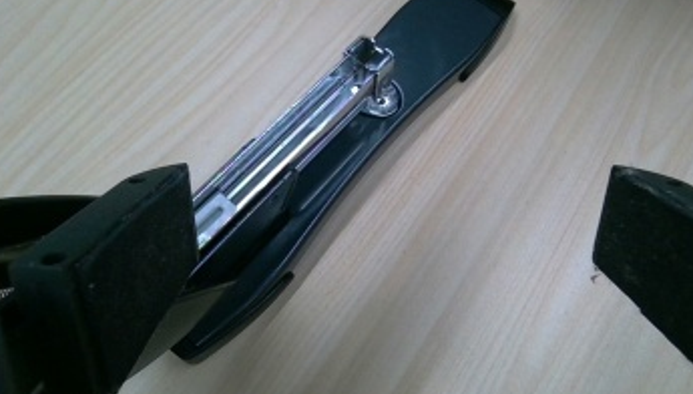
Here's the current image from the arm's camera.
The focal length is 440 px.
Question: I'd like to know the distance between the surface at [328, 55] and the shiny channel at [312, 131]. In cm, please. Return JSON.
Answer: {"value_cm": 8.2}

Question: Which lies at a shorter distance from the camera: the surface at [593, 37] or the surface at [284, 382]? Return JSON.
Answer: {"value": "surface at [284, 382]"}

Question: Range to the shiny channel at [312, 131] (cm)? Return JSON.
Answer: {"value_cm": 16.7}

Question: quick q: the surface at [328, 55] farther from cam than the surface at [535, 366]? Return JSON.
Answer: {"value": true}

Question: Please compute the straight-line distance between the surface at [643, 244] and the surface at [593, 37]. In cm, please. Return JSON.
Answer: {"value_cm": 20.2}

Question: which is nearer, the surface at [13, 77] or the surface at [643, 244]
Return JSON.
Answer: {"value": "surface at [643, 244]"}

